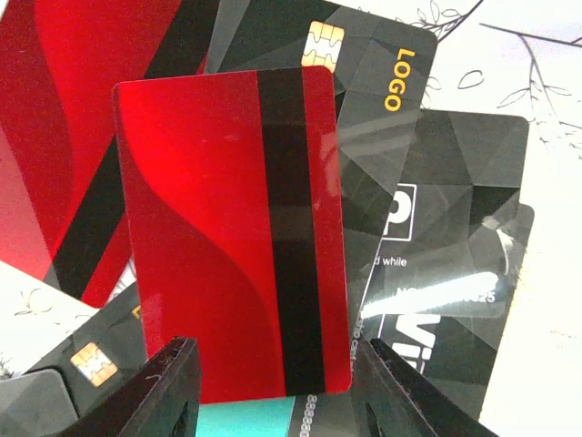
the red credit card at pixel column 228, row 137 est. width = 5 cm
true length of the red credit card at pixel column 228, row 137 = 9 cm
